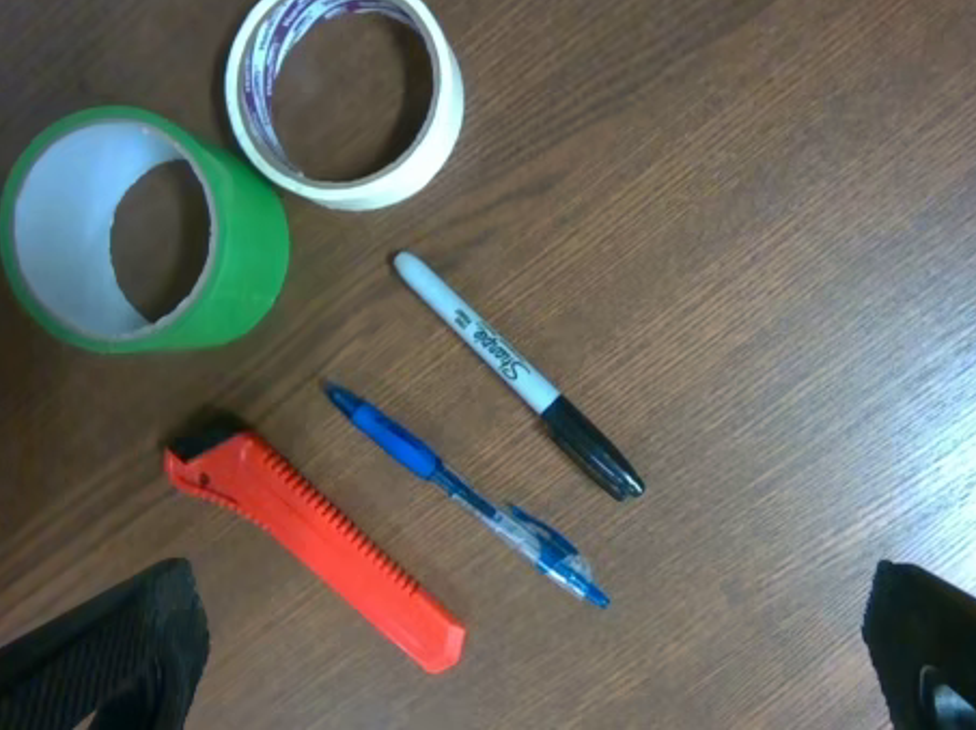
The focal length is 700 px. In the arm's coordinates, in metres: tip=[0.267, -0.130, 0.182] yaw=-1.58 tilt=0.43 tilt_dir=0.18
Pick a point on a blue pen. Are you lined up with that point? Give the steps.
Blue pen: pixel (516, 526)
Where the gripper would land: (582, 428)
Error right in the image ≈ -0.028 m
Error up in the image ≈ -0.042 m
Image right, in the arm's axes = (cos(yaw), sin(yaw)) = (cos(-1.58), sin(-1.58)) = (-0.009, -1.000)
Image up, in the arm's axes = (-sin(yaw), cos(yaw)) = (1.000, -0.009)
Move = error right · image right + error up · image up = -0.028 · (-0.009, -1.000) + (-0.042) · (1.000, -0.009) = (-0.042, 0.028) m
New position = tip + move = (0.267, -0.130) + (-0.042, 0.028) = (0.225, -0.102) m
Length of the move = √((-0.042)² + 0.028²) = 0.050 m
Lined up (within 0.02 m)? 0.050 ≥ 0.02, so no
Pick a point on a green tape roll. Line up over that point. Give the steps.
Green tape roll: pixel (104, 145)
Where the gripper would land: (582, 428)
Error right in the image ≈ -0.184 m
Error up in the image ≈ 0.108 m
Image right, in the arm's axes = (cos(yaw), sin(yaw)) = (cos(-1.58), sin(-1.58)) = (-0.009, -1.000)
Image up, in the arm's axes = (-sin(yaw), cos(yaw)) = (1.000, -0.009)
Move = error right · image right + error up · image up = -0.184 · (-0.009, -1.000) + 0.108 · (1.000, -0.009) = (0.110, 0.183) m
New position = tip + move = (0.267, -0.130) + (0.110, 0.183) = (0.377, 0.053) m
Length of the move = √(0.110² + 0.183²) = 0.214 m
Lined up before the move (within 0.02 m)? 0.214 ≥ 0.02, so no
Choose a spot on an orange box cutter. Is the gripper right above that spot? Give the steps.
Orange box cutter: pixel (225, 468)
Where the gripper would land: (582, 428)
Error right in the image ≈ -0.146 m
Error up in the image ≈ -0.019 m
Image right, in the arm's axes = (cos(yaw), sin(yaw)) = (cos(-1.58), sin(-1.58)) = (-0.009, -1.000)
Image up, in the arm's axes = (-sin(yaw), cos(yaw)) = (1.000, -0.009)
Move = error right · image right + error up · image up = -0.146 · (-0.009, -1.000) + (-0.019) · (1.000, -0.009) = (-0.018, 0.146) m
New position = tip + move = (0.267, -0.130) + (-0.018, 0.146) = (0.249, 0.016) m
Length of the move = √((-0.018)² + 0.146²) = 0.147 m
Lined up (within 0.02 m)? 0.147 ≥ 0.02, so no
